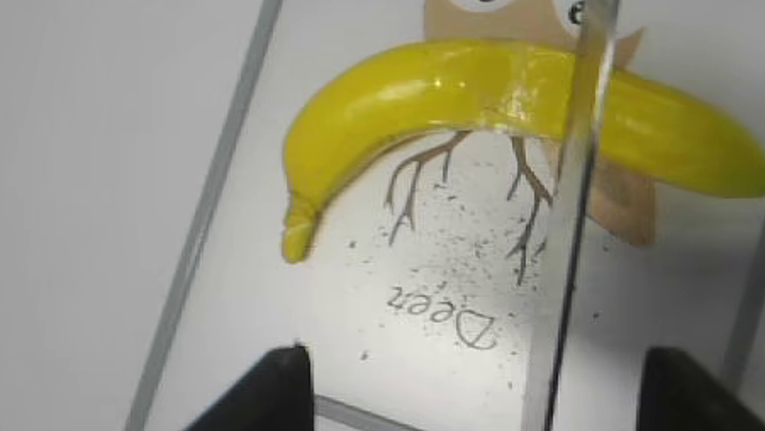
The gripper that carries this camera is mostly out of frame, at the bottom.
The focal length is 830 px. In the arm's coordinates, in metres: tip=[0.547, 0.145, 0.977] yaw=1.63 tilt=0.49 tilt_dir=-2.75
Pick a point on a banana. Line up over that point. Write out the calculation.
Banana: at (453, 106)
Where the gripper would land: (550, 336)
Gap right in the image ~ -0.034 m
Gap up in the image ~ 0.081 m
Image right, in the arm's axes = (cos(yaw), sin(yaw)) = (cos(1.63), sin(1.63)) = (-0.059, 0.998)
Image up, in the arm's axes = (-sin(yaw), cos(yaw)) = (-0.998, -0.059)
Move = gap right * image right + gap up * image up = -0.034 * (-0.059, 0.998) + 0.081 * (-0.998, -0.059) = (-0.079, -0.039) m
Goal = tip + move = (0.547, 0.145) + (-0.079, -0.039) = (0.468, 0.106) m
Length of the move = sqrt((-0.079)**2 + (-0.039)**2) = 0.088 m
Lined up already (within 0.02 m)? 0.088 >= 0.02, so no
